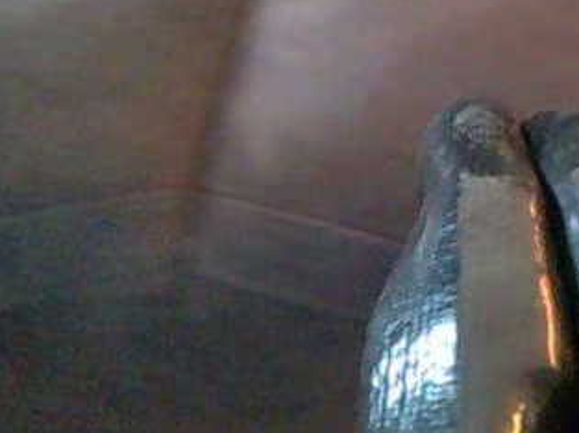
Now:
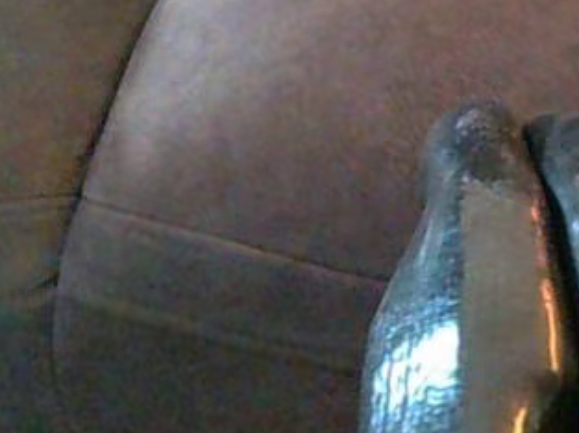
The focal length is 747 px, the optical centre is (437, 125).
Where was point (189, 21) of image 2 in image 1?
[282, 36]
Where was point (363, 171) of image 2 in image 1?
hidden
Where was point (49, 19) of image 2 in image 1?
[158, 33]
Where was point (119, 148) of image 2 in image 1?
[232, 145]
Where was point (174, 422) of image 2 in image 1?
[277, 383]
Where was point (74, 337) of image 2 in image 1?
[198, 307]
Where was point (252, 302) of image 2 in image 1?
[354, 277]
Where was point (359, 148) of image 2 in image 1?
hidden
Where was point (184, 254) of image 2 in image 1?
[295, 236]
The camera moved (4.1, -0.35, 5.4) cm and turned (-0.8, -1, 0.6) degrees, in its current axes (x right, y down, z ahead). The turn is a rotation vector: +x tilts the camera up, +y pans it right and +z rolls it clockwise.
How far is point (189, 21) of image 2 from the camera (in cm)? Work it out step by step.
Same point in image 1: (282, 36)
Lens distortion: small
Corrected for the turn = (282, 36) rotated by (0.8, 1, -0.6) degrees = (294, 27)
Parallax in x = 294 - 189 = 105 px
Pixels from centre = 294 - 437 = -143 px
Depth = (focal length · move right - pixels from centre · move ahead) / parallax = (747 · 4.1 - (-143) · 5.4) / 105 = (3062.7 - (-772.2)) / 105 = 3834.9 / 105 = 36.5 cm
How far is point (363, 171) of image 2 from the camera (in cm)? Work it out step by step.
Same point in image 1: hidden, so can't triangulate
Estimated depth ≈ 29.3 cm
